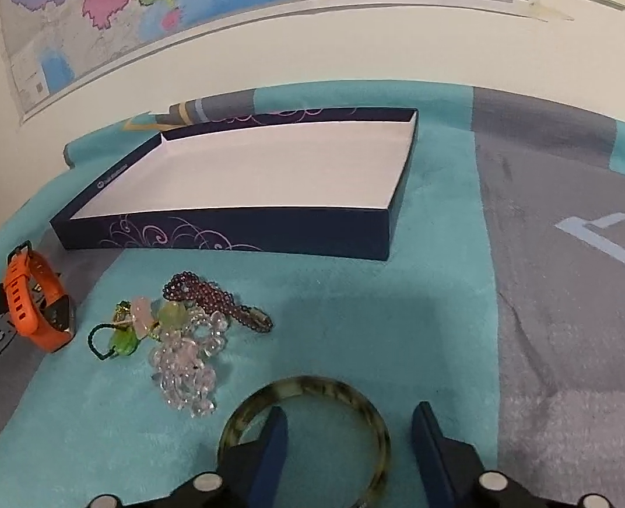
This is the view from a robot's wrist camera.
In this picture, how far from the camera is the cloth at (x=608, y=332)?
4.9 inches
Depth to the box at (x=229, y=227), please.
8.1 inches
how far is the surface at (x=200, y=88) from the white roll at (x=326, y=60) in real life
I can't tell, because I don't see any white roll.
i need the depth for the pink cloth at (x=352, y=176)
I can't answer that: there isn't a pink cloth in the photo.
